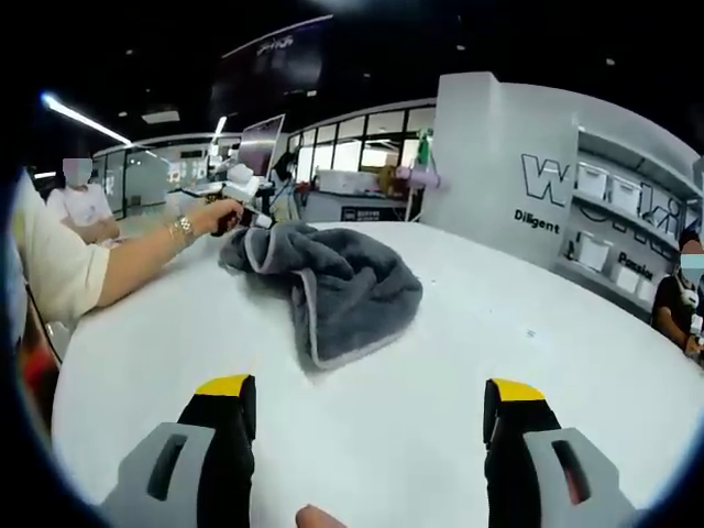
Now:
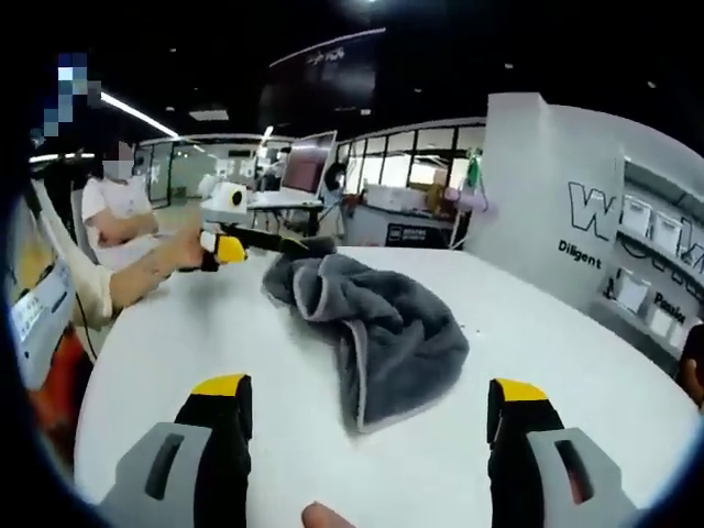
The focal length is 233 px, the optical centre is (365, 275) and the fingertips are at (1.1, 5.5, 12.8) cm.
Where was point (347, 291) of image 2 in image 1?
[295, 240]
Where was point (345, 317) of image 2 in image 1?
[295, 266]
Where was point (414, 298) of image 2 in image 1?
[363, 249]
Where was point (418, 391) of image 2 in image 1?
[373, 328]
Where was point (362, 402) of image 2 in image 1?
[313, 337]
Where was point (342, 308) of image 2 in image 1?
[290, 254]
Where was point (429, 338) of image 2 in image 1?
[380, 281]
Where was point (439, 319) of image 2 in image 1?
[388, 264]
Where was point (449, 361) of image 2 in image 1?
[402, 301]
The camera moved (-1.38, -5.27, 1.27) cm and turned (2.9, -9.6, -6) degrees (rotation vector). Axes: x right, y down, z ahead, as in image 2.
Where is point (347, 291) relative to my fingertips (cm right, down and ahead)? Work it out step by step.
Same point in image 1: (295, 240)
Lens distortion: small
With the camera's turn undone = (295, 240) rotated by (-2.9, 9.6, 6) degrees = (339, 248)
Disparity in y = 248 - 291 = -43 px
Pixels from centre = 248 - 275 = -27 px
Depth = (focal length × move down - pixels from centre × move ahead) / disparity = (233 × (-5.27) - (-27) × 1.27) / (-43) = (-1227.91 - (-34.29)) / (-43) = -1193.62 / (-43) = 27.8 cm
Right of the camera = (x - centre x) × depth / focal length = (347 - 365) × 27.8 / 233 = -2.1 cm
Down from the camera = (y - centre y) × depth / focal length = (291 - 275) × 27.8 / 233 = 1.9 cm
From the fingertips = (right, down, depth) - fingertips = (-2.1, 1.9, 27.8) - (1.1, 5.5, 12.8) = (-3.2, -3.6, 15.0) cm
Is that point where the fingertips would close? no
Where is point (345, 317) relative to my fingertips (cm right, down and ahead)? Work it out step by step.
Same point in image 1: (295, 266)
Lens distortion: small
With the camera's turn undone = (295, 266) rotated by (-2.9, 9.6, 6) degrees = (337, 273)
Disparity in y = 273 - 317 = -44 px
Pixels from centre = 273 - 275 = -2 px
Depth = (focal length × move down - pixels from centre × move ahead) / disparity = (233 × (-5.27) - (-2) × 1.27) / (-44) = (-1227.91 - (-2.54)) / (-44) = -1225.37 / (-44) = 27.8 cm
Right of the camera = (x - centre x) × depth / focal length = (345 - 365) × 27.8 / 233 = -2.4 cm
Down from the camera = (y - centre y) × depth / focal length = (317 - 275) × 27.8 / 233 = 5.0 cm
From the fingertips = (right, down, depth) - fingertips = (-2.4, 5.0, 27.8) - (1.1, 5.5, 12.8) = (-3.5, -0.5, 15.0) cm
Is that point where the fingertips would close? no
